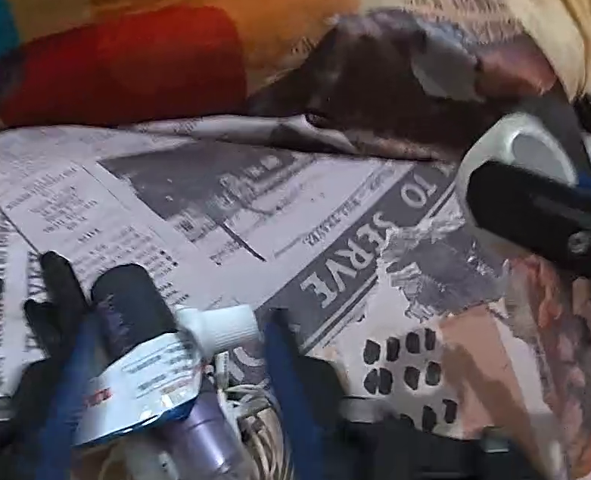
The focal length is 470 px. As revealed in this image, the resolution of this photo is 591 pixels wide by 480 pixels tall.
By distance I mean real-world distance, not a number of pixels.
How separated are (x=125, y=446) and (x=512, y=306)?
0.19m

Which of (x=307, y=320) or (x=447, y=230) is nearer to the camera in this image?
(x=307, y=320)

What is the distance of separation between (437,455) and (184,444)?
0.08m

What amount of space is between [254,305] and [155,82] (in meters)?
0.17

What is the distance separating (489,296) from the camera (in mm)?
224

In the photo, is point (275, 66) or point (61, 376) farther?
point (275, 66)

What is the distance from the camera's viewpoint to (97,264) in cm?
18.4

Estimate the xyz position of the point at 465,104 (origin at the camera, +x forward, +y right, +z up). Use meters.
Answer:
(0.327, 0.134, 0.098)

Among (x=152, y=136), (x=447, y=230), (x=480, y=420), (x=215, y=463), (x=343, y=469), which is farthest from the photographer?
(x=152, y=136)

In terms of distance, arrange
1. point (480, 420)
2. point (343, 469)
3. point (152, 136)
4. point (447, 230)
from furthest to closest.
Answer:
1. point (152, 136)
2. point (447, 230)
3. point (480, 420)
4. point (343, 469)

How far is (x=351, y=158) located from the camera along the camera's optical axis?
0.861 feet

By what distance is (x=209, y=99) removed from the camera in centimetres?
29.2

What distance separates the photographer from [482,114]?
0.33 metres

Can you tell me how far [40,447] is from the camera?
0.06m

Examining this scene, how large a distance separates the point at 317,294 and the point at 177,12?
199 mm

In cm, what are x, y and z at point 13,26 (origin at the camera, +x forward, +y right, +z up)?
(23.3, -17.4, 13.7)

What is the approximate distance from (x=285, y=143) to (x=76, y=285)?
0.15m

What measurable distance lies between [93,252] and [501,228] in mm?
159

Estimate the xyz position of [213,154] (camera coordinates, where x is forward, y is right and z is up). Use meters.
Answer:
(0.240, -0.043, 0.045)

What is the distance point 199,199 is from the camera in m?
0.22

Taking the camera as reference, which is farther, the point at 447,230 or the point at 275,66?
the point at 275,66

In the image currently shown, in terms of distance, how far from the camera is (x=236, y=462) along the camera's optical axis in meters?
0.13

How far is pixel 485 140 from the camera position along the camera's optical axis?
12.3cm
